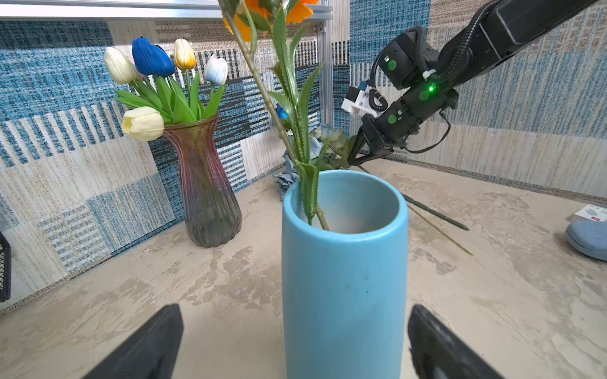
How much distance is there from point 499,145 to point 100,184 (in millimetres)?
850

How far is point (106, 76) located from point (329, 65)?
0.60 metres

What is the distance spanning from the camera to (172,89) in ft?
1.21

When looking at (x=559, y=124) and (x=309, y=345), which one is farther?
(x=559, y=124)

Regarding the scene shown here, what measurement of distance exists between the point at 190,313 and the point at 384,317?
300 mm

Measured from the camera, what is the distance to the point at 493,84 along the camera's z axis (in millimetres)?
545

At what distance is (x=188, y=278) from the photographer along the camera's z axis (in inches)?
15.32

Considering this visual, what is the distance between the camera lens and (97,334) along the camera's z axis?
1.042ft

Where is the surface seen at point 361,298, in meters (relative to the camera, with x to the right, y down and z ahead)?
(0.028, 0.050, 0.125)

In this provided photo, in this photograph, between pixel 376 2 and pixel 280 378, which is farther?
pixel 376 2

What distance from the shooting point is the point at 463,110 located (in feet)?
1.97

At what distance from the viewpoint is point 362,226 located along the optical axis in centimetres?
17.6

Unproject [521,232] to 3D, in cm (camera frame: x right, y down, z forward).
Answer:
(36.4, 6.6, 43.0)

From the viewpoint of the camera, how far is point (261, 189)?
2.042 feet

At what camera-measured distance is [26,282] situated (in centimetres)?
38.6

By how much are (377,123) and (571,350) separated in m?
0.35

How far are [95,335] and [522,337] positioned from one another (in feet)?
1.71

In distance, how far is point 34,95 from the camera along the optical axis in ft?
1.12

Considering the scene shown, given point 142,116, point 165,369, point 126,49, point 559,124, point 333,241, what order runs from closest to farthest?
point 165,369 < point 333,241 < point 142,116 < point 126,49 < point 559,124

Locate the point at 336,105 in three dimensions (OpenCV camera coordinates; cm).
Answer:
(10.9, -27.5, 83.6)

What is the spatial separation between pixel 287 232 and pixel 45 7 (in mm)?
448

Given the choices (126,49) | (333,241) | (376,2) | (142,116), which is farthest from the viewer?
(376,2)
